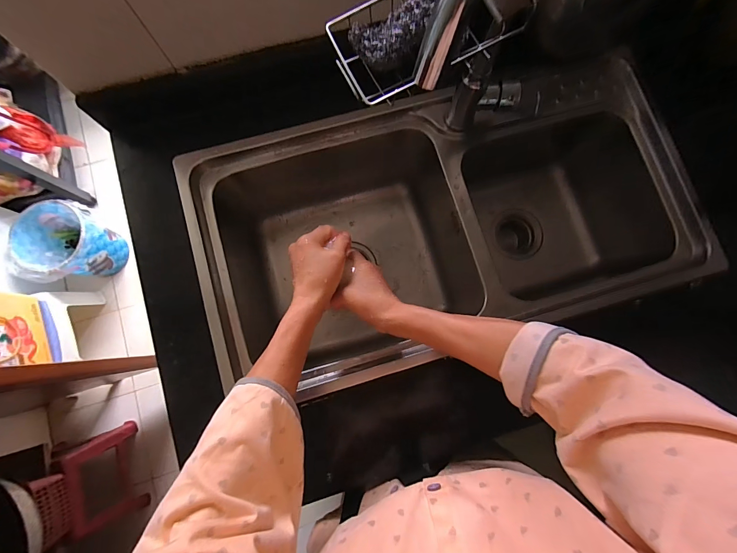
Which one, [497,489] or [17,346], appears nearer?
[497,489]

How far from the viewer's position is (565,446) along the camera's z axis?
0.262 meters

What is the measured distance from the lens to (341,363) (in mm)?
489

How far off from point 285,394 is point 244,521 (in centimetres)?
9.8

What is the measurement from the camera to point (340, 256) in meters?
0.372

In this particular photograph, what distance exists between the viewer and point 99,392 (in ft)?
3.775

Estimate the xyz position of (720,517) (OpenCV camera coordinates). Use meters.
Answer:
(0.176, 0.120, 0.166)

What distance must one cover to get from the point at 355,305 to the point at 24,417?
54.42 inches

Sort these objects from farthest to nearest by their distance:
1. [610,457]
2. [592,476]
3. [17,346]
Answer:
[17,346] > [592,476] > [610,457]

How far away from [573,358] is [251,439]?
269 millimetres

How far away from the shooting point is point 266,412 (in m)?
0.291

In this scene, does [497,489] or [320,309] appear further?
[320,309]

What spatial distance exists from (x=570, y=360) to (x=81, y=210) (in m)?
1.367

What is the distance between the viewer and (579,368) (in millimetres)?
256

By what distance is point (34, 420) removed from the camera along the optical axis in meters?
1.127

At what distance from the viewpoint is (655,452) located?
0.660 feet

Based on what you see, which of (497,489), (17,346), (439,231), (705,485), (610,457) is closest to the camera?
(705,485)

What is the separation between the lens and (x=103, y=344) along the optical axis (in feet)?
3.790

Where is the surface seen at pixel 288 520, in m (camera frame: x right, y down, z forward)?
(-0.069, 0.210, 0.288)

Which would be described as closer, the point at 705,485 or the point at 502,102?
the point at 705,485

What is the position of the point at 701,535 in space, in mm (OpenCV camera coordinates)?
(168, 130, 167)

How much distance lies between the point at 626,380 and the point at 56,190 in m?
1.570

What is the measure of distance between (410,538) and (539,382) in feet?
0.526
